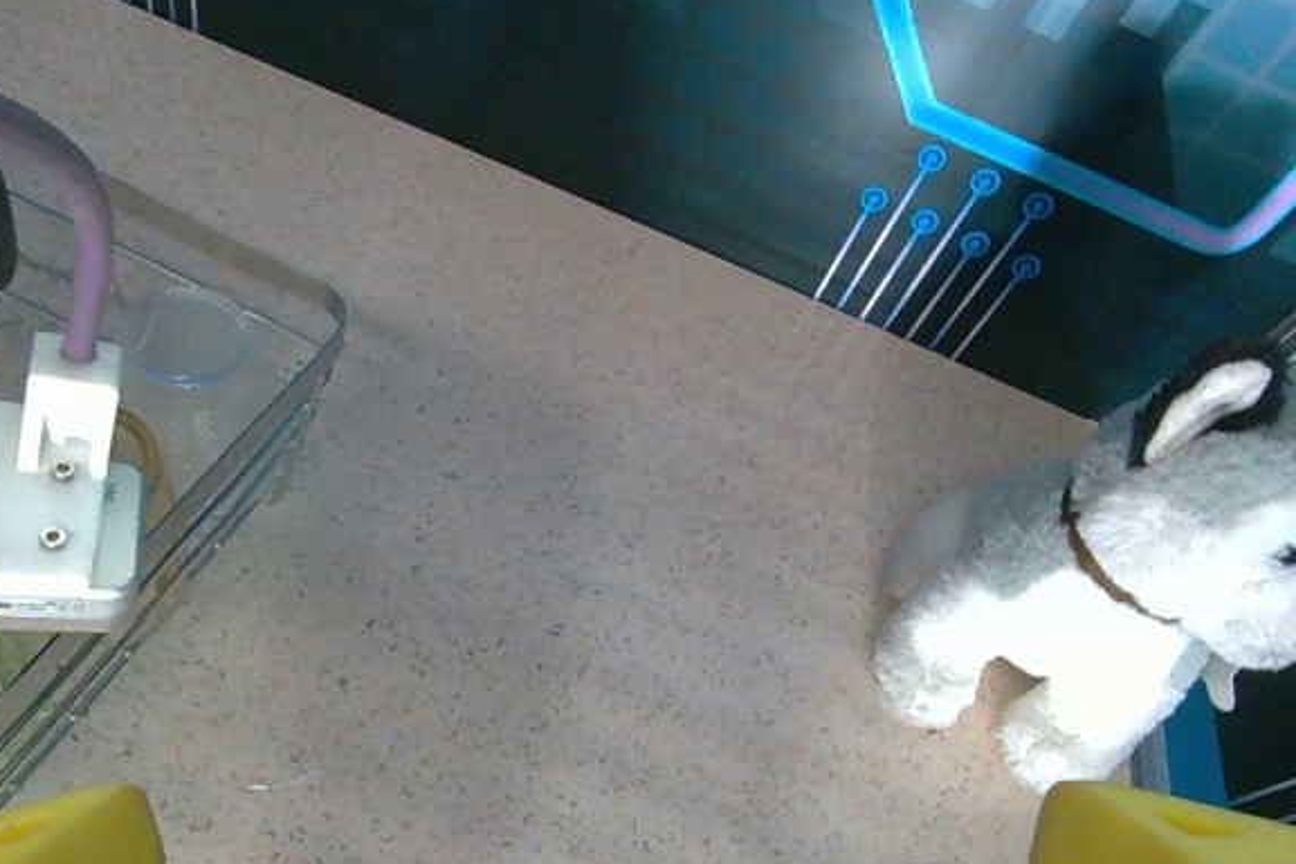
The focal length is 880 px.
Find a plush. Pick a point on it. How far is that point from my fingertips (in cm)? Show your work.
Where the fingertips would meet: pixel (593, 829), depth ≈ 9.3 cm
Plush: pixel (1124, 571), depth ≈ 35.2 cm
Ahead = object depth − fingertip depth = 35.2 − 9.3 = 25.9 cm
Right of the fingertips ≈ 21.8 cm
Down from the fingertips ≈ -0.7 cm
Straight-line distance = √(ahead² + right² + down²) = √(25.9² + 21.8² + (-0.7)²) = 33.9 cm
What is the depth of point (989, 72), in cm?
50.6
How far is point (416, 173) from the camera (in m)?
0.610
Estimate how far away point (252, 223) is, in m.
0.541
